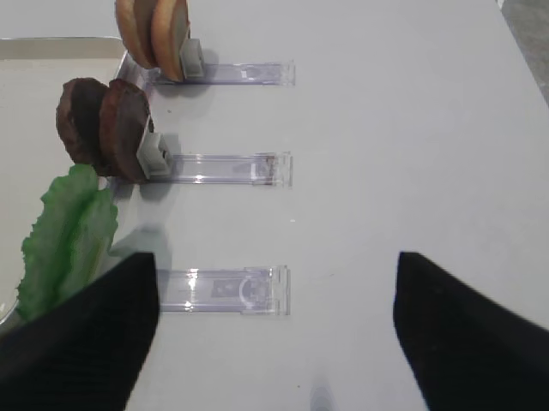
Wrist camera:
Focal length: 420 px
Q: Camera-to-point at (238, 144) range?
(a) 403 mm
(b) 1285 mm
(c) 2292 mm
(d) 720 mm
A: a
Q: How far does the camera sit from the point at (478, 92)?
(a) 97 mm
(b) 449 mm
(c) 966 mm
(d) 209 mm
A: b
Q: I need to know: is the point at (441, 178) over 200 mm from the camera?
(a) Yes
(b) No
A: a
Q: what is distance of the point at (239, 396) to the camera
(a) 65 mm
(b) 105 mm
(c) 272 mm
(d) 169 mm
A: c
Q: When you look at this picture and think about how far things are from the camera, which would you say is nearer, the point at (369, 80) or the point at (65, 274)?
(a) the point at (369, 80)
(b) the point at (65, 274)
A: b
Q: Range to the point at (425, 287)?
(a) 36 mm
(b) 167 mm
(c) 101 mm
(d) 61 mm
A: c
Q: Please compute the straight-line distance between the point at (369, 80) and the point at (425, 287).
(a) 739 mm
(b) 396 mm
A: b
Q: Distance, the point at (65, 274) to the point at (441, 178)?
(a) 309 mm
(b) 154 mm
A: a
